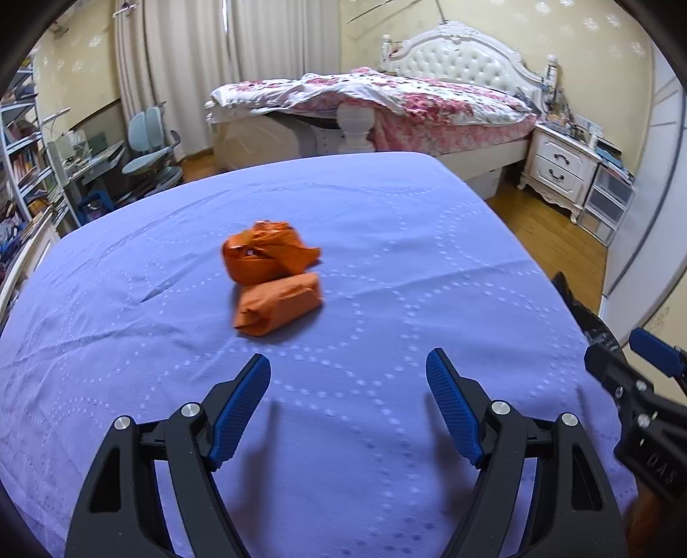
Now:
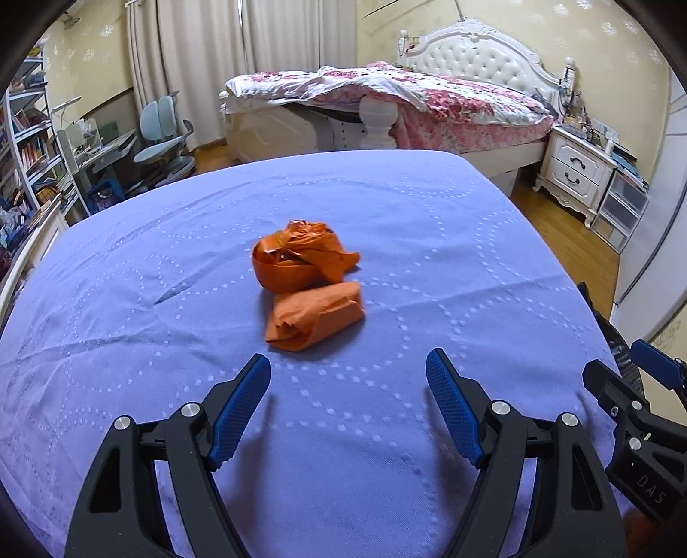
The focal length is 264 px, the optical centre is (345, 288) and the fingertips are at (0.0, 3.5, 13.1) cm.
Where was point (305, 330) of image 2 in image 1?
[267, 315]
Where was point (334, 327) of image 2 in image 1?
[292, 313]
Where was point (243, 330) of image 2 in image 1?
[217, 320]
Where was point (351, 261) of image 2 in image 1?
[312, 255]
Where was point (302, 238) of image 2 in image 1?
[264, 235]
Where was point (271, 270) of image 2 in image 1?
[237, 264]
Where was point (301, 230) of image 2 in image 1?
[264, 229]
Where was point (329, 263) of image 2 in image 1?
[289, 256]
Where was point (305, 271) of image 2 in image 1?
[267, 265]
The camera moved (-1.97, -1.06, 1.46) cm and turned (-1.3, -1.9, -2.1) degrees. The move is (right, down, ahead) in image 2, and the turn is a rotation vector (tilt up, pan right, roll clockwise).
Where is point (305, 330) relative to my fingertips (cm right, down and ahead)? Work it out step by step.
Match in image 1: (267, 315)
Lens distortion: too large to triangulate
Depth by eye: about 12.9 cm
Right of the camera = (x - centre x) * depth / focal length = (305 - 345) * 12.9 / 264 = -2.0 cm
Down from the camera = (y - centre y) * depth / focal length = (330 - 288) * 12.9 / 264 = 2.1 cm
From the fingertips = (right, down, depth) - fingertips = (-2.0, 2.1, 12.9) - (0.0, 3.5, 13.1) = (-2.0, -1.4, -0.2) cm
Between the fingers? maybe
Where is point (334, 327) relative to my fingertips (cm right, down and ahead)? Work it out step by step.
Match in image 1: (292, 313)
Lens distortion: small
Without the rotation = (292, 313) rotated by (1.3, 1.9, 2.1) degrees = (300, 305)
Disparity in x = 300 - 334 = -34 px
Pixels from centre = 300 - 345 = -45 px
Depth = (focal length * move right - pixels from centre * move ahead) / disparity = (264 * (-1.97) - (-45) * 1.46) / (-34) = (-520.08 - (-65.7)) / (-34) = -454.38 / (-34) = 13.4 cm
Right of the camera = (x - centre x) * depth / focal length = (334 - 345) * 13.4 / 264 = -0.6 cm
Down from the camera = (y - centre y) * depth / focal length = (327 - 288) * 13.4 / 264 = 2.0 cm
From the fingertips = (right, down, depth) - fingertips = (-0.6, 2.0, 13.4) - (0.0, 3.5, 13.1) = (-0.6, -1.5, 0.3) cm
Between the fingers? maybe
